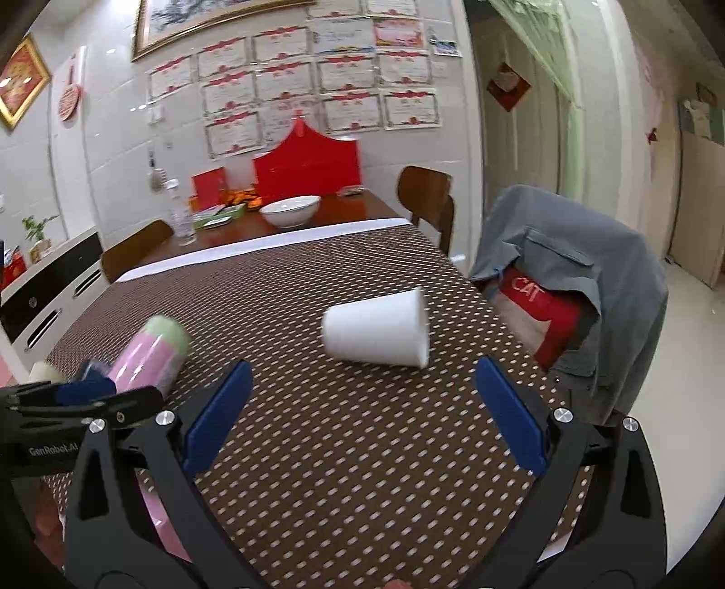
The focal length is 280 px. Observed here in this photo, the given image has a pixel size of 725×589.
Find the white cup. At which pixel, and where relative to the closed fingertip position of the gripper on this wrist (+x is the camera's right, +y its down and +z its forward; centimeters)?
(376, 329), offset (1.0, 0.4, 10.1)

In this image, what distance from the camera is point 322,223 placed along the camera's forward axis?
0.71 meters

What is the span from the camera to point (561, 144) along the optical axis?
4.603 ft

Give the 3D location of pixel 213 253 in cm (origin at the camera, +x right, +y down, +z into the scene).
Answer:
(-36.3, -6.4, 60.7)

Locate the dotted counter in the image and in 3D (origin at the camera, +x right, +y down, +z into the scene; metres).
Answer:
(363, 453), at (0.000, 0.128, 0.179)

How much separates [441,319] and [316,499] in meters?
0.23

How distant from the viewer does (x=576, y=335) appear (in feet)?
1.16

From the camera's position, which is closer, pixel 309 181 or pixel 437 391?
pixel 437 391

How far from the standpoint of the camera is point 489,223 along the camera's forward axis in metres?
0.64

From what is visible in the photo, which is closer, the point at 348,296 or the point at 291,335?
the point at 291,335

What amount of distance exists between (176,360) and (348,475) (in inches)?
8.40

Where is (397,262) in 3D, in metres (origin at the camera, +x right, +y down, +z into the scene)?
(0.054, -0.029, 0.454)

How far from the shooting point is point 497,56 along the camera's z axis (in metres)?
1.46

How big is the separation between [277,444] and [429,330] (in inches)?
7.63

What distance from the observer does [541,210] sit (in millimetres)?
498

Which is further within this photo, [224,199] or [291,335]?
[224,199]

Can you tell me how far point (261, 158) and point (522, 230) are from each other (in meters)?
0.92

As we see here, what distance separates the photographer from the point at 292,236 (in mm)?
628

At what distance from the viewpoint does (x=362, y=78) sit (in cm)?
101.7
